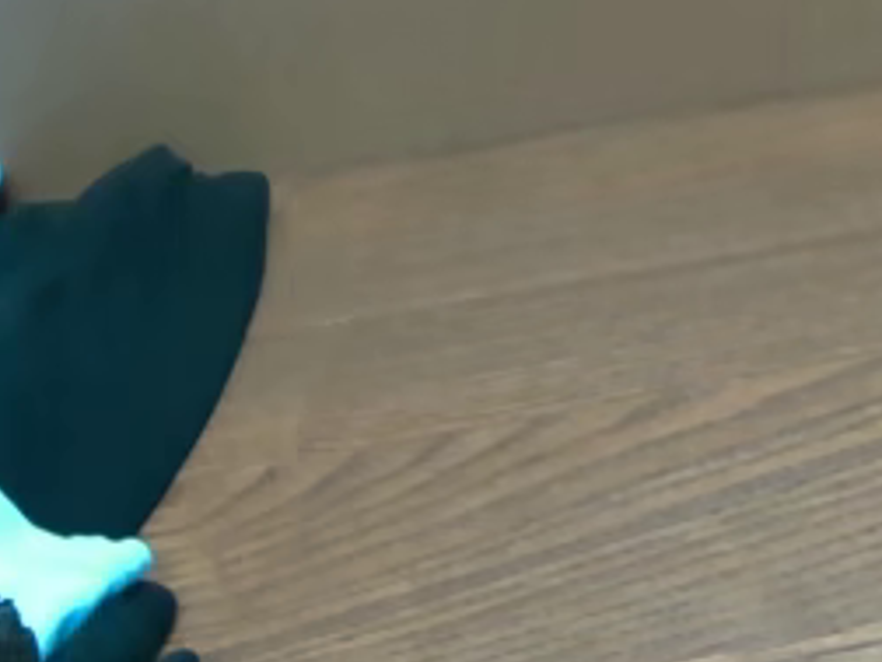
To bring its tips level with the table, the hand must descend 173 millimeters.
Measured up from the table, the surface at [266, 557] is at 0 millimeters.
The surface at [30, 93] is 68 millimeters above the table.
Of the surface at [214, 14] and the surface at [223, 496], the surface at [214, 14] is higher.
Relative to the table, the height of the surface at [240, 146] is 22 millimeters.
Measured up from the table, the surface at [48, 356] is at 20 millimeters.
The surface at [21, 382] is 21 millimeters above the table.
